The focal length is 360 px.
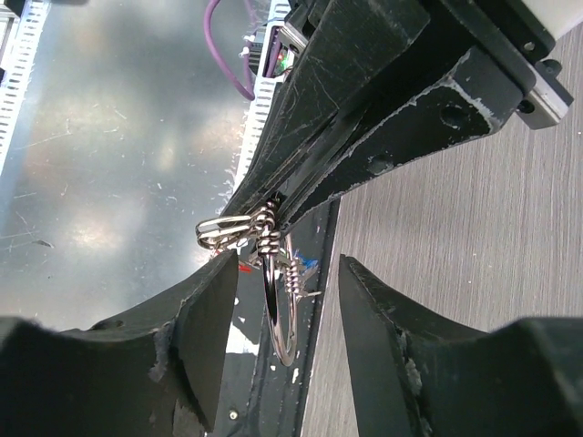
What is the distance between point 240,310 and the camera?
1.465 ft

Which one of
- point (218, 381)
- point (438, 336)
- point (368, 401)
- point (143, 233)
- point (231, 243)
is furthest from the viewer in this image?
point (143, 233)

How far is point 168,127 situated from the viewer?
48.9 cm

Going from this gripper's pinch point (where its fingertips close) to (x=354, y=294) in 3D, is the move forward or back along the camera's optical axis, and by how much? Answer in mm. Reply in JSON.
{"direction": "back", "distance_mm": 42}

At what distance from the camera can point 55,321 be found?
46.3 centimetres

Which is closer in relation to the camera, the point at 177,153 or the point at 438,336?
the point at 438,336

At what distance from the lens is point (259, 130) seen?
1.571ft

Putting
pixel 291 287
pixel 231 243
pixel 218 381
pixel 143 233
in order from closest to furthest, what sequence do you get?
1. pixel 218 381
2. pixel 231 243
3. pixel 291 287
4. pixel 143 233

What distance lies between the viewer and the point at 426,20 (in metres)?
0.084

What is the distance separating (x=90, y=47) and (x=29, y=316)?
15.21 inches

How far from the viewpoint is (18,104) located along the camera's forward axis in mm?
512

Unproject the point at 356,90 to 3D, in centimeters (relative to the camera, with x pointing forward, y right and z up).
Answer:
(10.5, 1.9, 3.8)

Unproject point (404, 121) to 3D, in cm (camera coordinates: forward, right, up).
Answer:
(10.5, 3.3, 2.9)

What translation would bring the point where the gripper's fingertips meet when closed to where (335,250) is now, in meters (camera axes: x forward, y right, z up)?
(0.302, 0.057, -0.023)

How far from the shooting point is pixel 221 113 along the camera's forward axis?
486 mm

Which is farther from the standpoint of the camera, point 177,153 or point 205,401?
point 177,153

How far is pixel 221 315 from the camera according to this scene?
4.59 inches

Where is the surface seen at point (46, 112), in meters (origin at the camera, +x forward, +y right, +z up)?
(0.507, -0.353, 0.152)

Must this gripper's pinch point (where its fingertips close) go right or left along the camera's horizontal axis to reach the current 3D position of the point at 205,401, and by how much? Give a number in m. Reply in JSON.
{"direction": "left", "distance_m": 0.021}

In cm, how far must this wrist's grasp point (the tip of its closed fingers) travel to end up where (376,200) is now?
32.9

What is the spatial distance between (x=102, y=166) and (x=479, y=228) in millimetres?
503

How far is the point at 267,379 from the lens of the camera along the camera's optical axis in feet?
1.424

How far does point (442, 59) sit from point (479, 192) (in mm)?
402

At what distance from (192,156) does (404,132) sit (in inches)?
16.22

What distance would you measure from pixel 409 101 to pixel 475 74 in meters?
0.018

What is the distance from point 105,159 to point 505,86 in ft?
1.667
